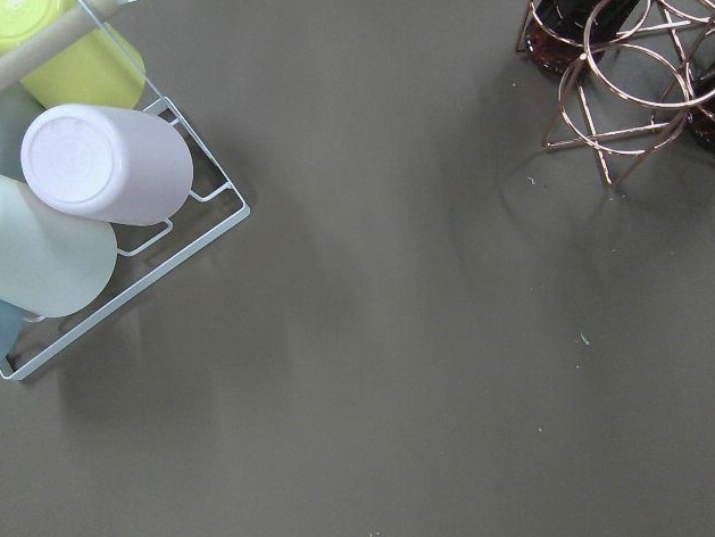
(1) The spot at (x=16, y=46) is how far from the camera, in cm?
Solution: 30.1 centimeters
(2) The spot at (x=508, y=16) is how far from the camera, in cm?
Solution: 45.4 centimeters
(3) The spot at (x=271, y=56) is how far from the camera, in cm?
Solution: 46.8 centimeters
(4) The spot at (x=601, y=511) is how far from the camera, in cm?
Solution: 35.0 centimeters
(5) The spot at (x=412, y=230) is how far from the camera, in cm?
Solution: 41.4 centimeters
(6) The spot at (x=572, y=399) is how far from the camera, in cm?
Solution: 37.0 centimeters
